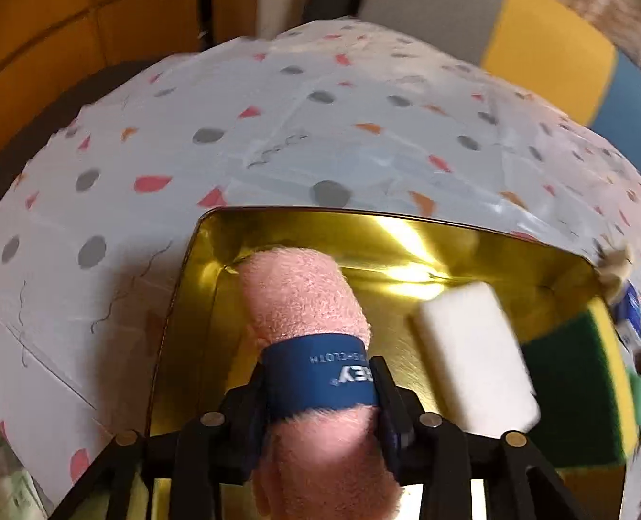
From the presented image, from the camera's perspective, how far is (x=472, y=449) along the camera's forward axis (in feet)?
0.198

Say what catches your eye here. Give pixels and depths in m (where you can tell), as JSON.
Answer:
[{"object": "green-and-yellow scouring sponge", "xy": [581, 382]}, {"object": "white sponge", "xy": [475, 358], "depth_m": 0.135}, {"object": "gold tin", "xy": [212, 258], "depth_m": 0.162}, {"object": "rolled pink cloth", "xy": [303, 301], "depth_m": 0.110}]

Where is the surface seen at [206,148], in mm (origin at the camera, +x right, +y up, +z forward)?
(-102, 102, 238)

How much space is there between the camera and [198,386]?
13.5 centimetres

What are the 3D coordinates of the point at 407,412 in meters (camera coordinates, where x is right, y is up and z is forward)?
(0.026, -0.044, 0.075)

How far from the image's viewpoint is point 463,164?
10.46 inches

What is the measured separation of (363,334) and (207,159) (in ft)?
0.661

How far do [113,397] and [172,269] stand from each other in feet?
0.299

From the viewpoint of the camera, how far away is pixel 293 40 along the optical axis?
0.466 meters

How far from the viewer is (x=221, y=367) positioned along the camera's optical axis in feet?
0.472

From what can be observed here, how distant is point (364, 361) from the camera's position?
9.4 cm

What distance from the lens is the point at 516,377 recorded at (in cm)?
13.1

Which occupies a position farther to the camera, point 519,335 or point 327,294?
point 519,335

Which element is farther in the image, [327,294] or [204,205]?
[204,205]

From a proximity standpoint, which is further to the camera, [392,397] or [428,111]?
[428,111]

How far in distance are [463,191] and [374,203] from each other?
0.307 ft

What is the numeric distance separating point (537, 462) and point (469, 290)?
12.0 cm

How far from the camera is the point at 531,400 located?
0.125 metres
